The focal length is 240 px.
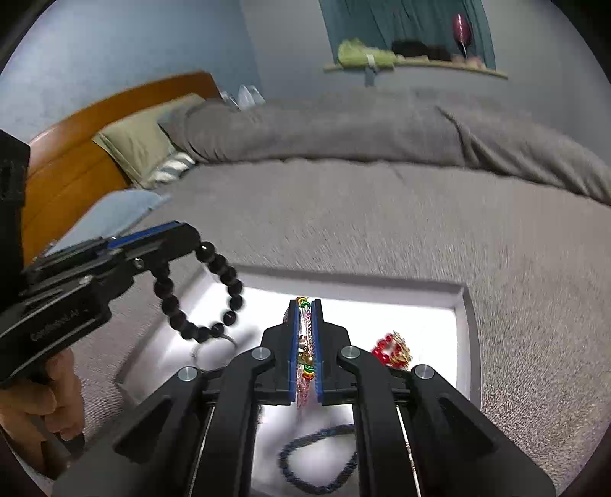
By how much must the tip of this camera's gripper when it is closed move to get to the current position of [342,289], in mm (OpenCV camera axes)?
(36, 0, 88)

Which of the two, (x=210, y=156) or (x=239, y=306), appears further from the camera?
(x=210, y=156)

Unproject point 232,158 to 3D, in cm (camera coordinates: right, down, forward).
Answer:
(-23.9, -31.5, 73.8)

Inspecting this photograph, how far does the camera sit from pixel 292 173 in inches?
21.10

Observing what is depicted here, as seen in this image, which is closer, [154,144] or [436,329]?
[436,329]

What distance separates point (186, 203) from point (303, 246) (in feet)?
1.339

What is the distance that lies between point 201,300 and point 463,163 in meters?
0.551

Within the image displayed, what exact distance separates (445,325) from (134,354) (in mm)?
306

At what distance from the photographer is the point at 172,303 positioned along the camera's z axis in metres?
0.127

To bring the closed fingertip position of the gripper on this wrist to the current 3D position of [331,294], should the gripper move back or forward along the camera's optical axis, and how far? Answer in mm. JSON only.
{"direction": "forward", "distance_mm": 96}

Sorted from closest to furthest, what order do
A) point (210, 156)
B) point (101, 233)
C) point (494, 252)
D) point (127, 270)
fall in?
point (127, 270) → point (494, 252) → point (101, 233) → point (210, 156)

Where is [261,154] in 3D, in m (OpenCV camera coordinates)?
(-0.126, -0.292, 0.669)

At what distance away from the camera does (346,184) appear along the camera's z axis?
436 mm

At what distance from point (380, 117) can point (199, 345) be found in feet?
1.965

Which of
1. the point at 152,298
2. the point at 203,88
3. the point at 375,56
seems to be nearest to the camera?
the point at 152,298

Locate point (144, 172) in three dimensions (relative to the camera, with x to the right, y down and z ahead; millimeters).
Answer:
(-674, -334, 800)

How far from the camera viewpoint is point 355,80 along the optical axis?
1571mm

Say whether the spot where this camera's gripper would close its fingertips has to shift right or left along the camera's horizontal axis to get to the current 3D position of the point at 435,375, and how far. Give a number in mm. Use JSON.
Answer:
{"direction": "right", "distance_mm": 44}

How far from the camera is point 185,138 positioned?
81.5 centimetres

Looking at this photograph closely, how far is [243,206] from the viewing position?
0.460m

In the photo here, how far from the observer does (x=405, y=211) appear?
328mm

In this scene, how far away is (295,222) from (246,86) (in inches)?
76.27

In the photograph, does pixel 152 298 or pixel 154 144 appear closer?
pixel 152 298

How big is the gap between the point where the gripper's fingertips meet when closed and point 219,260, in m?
0.067

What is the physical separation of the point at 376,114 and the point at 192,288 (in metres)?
0.570

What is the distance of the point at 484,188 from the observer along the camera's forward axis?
0.329 metres

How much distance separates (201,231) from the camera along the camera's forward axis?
0.419 metres
